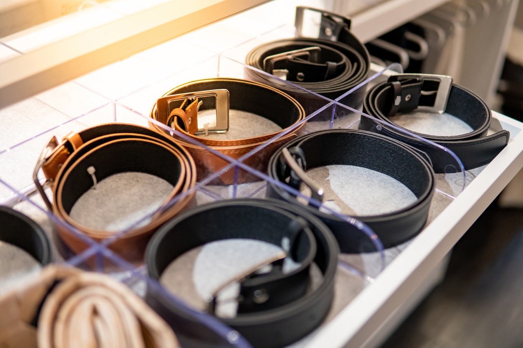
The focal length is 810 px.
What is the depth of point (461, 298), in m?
0.965
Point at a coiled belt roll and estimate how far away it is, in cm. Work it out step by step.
Location: (362, 157)
Edge pixels: (274, 152), (428, 206)
Size in pixels = sqrt((428 - 274)^2 + (206 - 152)^2) = 163 px
True size ≈ 11.5 cm
Distance = focal length * true size / size in pixels = 810 * 11.5 / 163 = 57.1 cm
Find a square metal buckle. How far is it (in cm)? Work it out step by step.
Location: (192, 96)
Edge pixels: (156, 103), (228, 111)
Size in pixels = sqrt((228 - 156)^2 + (111 - 103)^2) = 72 px
True size ≈ 5.4 cm
Distance = focal length * true size / size in pixels = 810 * 5.4 / 72 = 60.8 cm
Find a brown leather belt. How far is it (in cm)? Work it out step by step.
Location: (106, 163)
Edge pixels: (36, 185), (194, 169)
Size in pixels = sqrt((194 - 36)^2 + (185 - 169)^2) = 159 px
True size ≈ 10.8 cm
Distance = focal length * true size / size in pixels = 810 * 10.8 / 159 = 55.0 cm
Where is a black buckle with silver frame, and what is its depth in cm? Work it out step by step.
Location: (325, 23)
Edge pixels: (295, 18), (350, 28)
Size in pixels = sqrt((350 - 295)^2 + (28 - 18)^2) = 56 px
True size ≈ 5.0 cm
Distance = focal length * true size / size in pixels = 810 * 5.0 / 56 = 72.3 cm
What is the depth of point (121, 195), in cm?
55.5
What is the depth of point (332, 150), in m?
0.608
